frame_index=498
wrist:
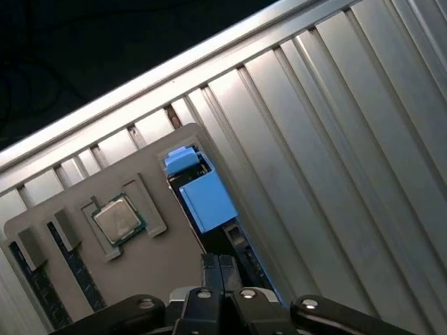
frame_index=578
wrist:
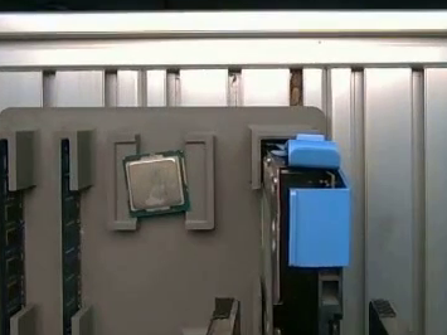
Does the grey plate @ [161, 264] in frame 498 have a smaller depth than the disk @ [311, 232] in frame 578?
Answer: no
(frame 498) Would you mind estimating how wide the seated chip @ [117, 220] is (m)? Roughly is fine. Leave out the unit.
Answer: 0.04
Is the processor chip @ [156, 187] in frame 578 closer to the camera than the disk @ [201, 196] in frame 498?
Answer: no
